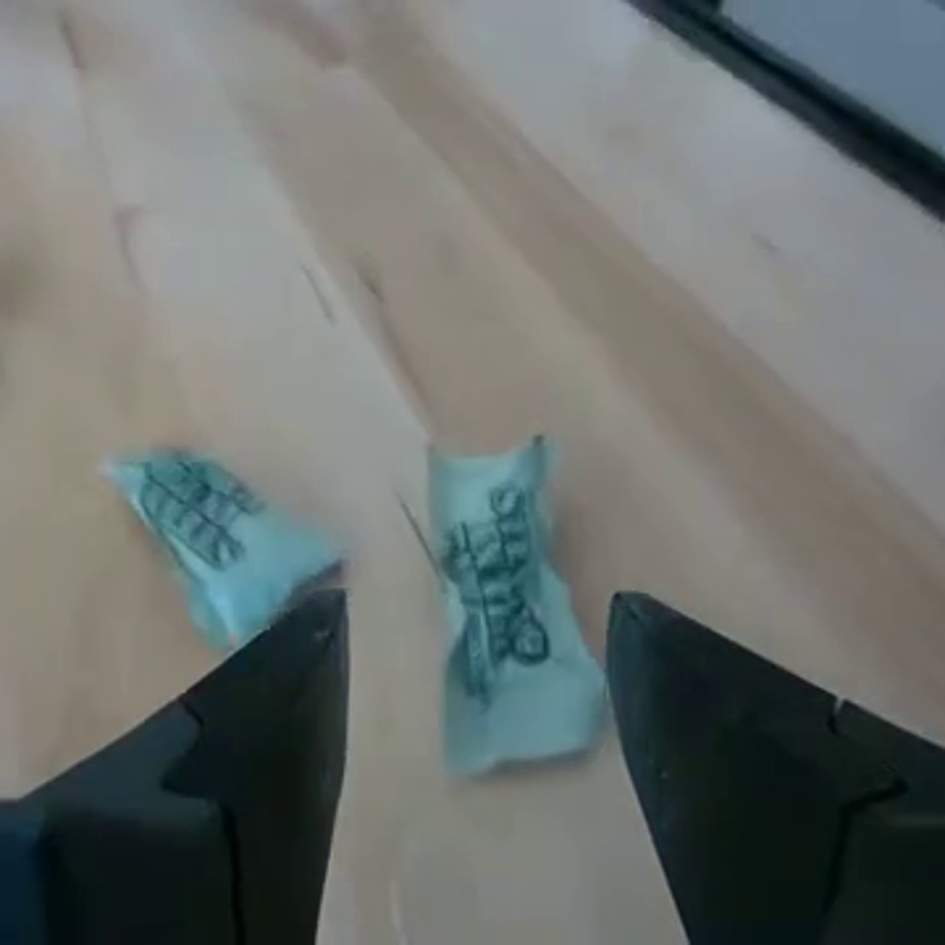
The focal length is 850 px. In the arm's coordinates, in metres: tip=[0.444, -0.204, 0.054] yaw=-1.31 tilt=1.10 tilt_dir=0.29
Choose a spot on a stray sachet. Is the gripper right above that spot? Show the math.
Stray sachet: at (521, 670)
Going straight down, the gripper lands at: (482, 745)
Offset right in the picture: about 0.007 m
Offset up in the picture: about 0.012 m
Picture right, in the arm's axes = (cos(yaw), sin(yaw)) = (cos(-1.31), sin(-1.31)) = (0.258, -0.966)
Picture up, in the arm's axes = (-sin(yaw), cos(yaw)) = (0.966, 0.258)
Move = offset right * picture right + offset up * picture up = 0.007 * (0.258, -0.966) + 0.012 * (0.966, 0.258) = (0.013, -0.004) m
Goal = tip + move = (0.444, -0.204) + (0.013, -0.004) = (0.457, -0.208) m
Length of the move = sqrt(0.013^2 + (-0.004)^2) = 0.014 m
Lined up (within 0.02 m)? 0.014 < 0.02, so yes
